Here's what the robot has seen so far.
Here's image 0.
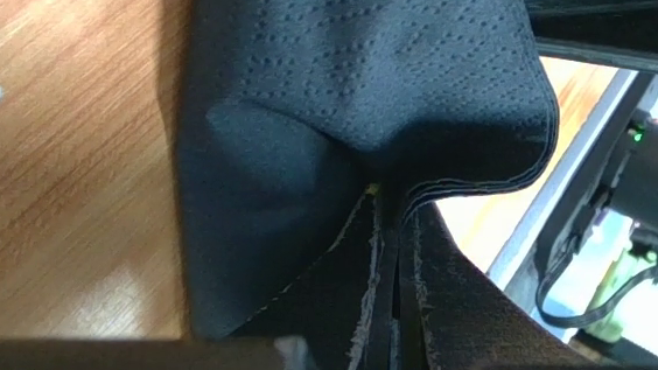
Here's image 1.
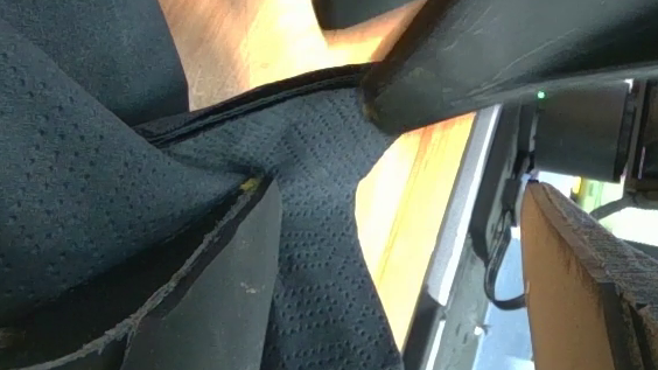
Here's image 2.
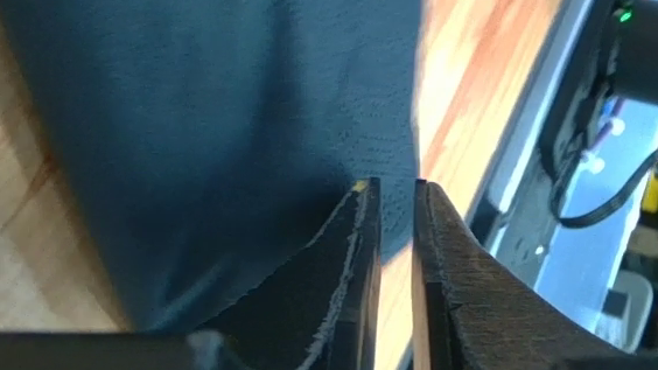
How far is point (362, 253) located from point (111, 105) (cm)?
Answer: 4.6
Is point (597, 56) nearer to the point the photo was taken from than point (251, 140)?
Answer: no
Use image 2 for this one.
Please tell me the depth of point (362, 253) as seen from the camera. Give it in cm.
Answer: 10.8
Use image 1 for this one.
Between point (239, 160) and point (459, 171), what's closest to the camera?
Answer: point (239, 160)
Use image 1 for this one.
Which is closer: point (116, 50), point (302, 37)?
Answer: point (116, 50)
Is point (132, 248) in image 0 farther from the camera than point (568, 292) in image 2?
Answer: no
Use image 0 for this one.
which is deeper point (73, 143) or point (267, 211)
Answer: point (267, 211)
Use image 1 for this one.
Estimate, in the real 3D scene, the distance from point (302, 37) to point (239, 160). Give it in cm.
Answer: 5.5
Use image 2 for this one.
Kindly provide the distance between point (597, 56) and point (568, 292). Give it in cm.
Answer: 23.4
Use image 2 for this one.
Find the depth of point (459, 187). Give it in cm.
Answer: 30.2
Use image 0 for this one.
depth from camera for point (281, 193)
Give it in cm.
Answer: 11.5
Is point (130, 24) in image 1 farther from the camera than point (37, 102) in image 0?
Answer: yes
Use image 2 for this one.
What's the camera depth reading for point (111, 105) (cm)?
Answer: 12.1
